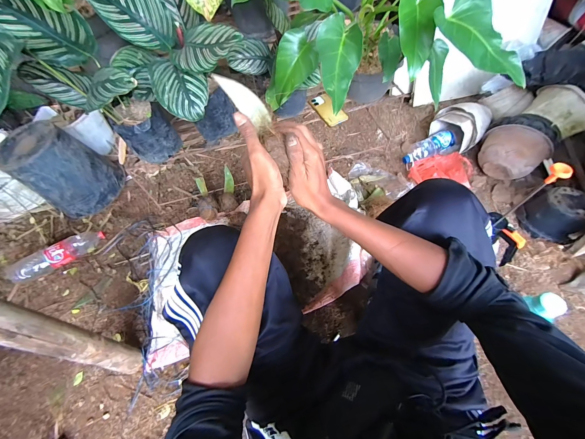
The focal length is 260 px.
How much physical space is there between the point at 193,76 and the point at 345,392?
0.728 m

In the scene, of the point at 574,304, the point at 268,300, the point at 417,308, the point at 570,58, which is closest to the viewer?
the point at 268,300

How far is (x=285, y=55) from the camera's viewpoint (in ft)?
2.145

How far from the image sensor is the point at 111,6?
1.901ft

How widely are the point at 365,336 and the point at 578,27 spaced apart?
183.0cm

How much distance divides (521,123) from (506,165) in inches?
6.41

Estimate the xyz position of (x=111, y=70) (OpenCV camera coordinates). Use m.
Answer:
(-0.442, -0.363, 0.625)

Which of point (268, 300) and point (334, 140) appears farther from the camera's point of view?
point (334, 140)

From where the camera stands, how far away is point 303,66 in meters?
0.654

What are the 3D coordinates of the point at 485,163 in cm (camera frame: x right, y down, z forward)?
(75.3, -21.7, 100.1)

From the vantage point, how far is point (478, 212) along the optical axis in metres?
0.396

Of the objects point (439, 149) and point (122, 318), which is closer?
point (122, 318)

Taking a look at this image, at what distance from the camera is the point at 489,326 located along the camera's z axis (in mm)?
292

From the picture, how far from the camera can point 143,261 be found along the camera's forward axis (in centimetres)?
101.3

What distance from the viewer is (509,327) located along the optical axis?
0.913 ft

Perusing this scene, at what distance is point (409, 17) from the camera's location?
1.777 feet

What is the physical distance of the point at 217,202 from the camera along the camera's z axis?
1051mm

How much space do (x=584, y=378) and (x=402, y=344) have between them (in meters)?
0.227

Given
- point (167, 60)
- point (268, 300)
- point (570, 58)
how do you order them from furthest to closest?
point (570, 58)
point (167, 60)
point (268, 300)

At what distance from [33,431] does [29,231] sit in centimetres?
86.4

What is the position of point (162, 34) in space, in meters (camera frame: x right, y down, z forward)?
(-0.340, -0.485, 0.671)

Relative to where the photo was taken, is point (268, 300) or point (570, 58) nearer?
point (268, 300)

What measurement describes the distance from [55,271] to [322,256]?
1.095m
